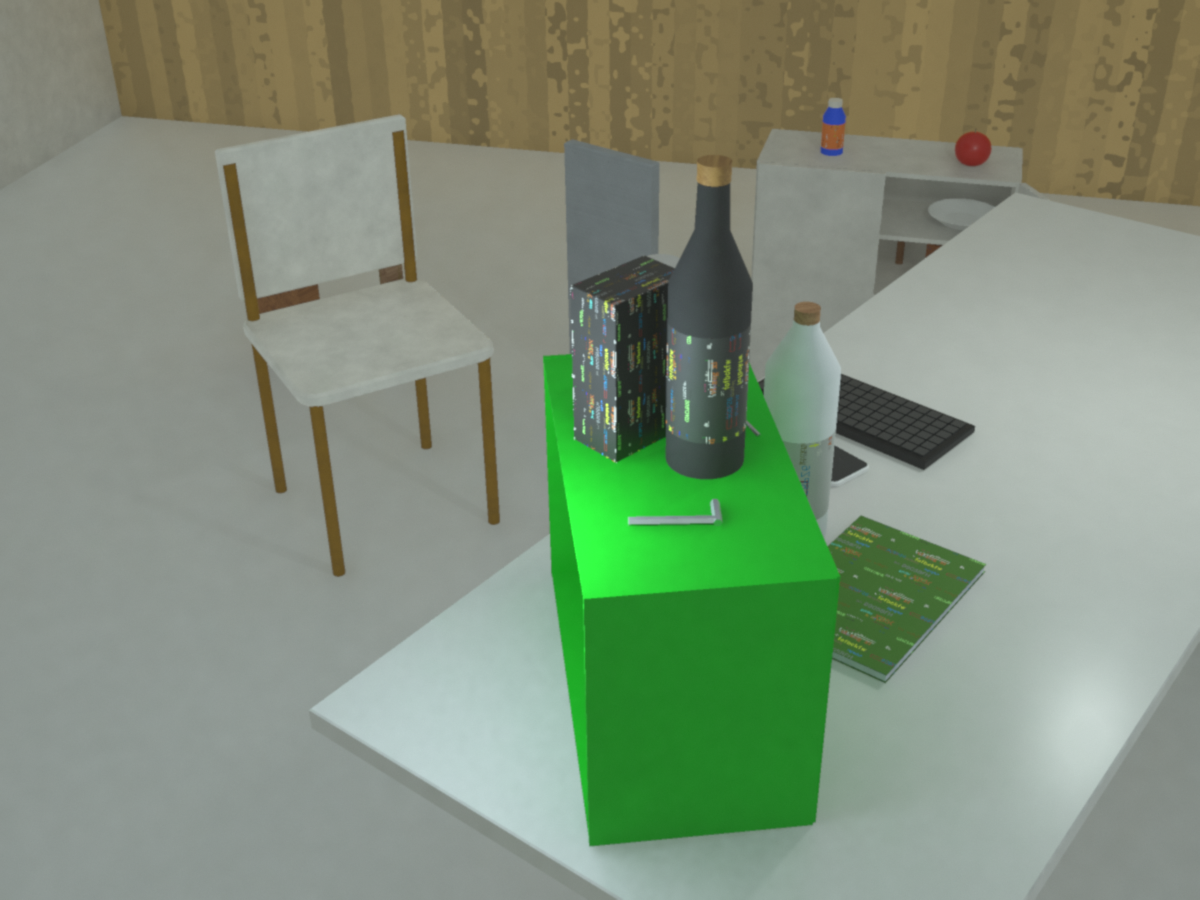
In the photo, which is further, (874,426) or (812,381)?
(874,426)

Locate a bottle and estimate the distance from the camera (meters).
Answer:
(708,337), 1.247 meters

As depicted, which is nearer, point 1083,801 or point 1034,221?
point 1083,801

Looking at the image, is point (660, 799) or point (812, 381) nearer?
point (660, 799)

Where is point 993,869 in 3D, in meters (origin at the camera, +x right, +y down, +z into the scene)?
(0.366, 0.390, 1.307)

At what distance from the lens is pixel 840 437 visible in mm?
1953

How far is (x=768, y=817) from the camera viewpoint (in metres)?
1.342

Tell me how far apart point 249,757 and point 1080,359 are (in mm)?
1625

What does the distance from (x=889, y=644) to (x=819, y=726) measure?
30.3 centimetres

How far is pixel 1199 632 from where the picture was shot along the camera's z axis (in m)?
1.597

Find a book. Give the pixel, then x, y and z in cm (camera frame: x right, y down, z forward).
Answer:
[892,594], at (34.1, 16.8, 163.6)

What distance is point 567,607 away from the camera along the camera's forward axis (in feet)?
5.356

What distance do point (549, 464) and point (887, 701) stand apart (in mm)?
456

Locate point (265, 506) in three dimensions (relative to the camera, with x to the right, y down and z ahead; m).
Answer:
(-0.788, 0.133, 3.308)

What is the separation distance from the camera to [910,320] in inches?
88.60

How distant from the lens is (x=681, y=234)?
461.8 centimetres

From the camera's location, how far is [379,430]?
3.593 meters

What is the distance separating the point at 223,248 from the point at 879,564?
3370 mm

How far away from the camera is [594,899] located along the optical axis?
1.310 meters
